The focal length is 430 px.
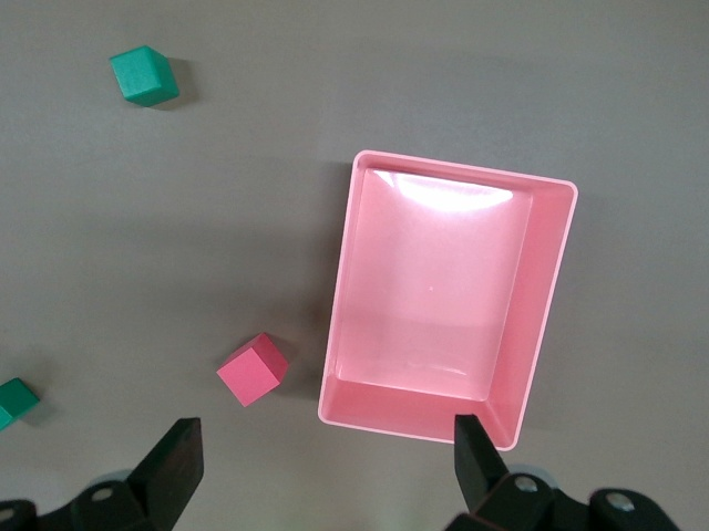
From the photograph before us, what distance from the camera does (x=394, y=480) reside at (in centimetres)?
63.2

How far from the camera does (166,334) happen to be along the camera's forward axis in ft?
1.987

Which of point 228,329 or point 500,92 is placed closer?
point 500,92

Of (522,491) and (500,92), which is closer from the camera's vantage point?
(522,491)

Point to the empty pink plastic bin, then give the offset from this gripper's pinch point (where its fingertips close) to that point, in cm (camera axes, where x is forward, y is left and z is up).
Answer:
(532,321), offset (33.9, -21.7, -0.4)

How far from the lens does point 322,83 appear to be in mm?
532

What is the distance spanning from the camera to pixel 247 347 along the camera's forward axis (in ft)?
1.839

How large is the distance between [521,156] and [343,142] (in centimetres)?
22.4

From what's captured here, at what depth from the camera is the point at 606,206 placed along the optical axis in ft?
1.782

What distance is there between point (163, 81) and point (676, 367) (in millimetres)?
760

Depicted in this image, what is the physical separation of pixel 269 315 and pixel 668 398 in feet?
1.847

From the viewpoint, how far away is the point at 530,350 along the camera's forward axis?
499mm

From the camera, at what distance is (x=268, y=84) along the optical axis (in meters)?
0.536

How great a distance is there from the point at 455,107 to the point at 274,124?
0.229 m

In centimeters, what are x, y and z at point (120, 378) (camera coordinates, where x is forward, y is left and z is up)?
(62.2, 34.7, -16.4)

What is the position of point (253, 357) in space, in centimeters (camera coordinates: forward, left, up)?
(54.0, 13.1, -11.4)

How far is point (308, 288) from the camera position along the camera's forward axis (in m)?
0.583

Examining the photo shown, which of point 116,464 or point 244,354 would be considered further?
point 116,464
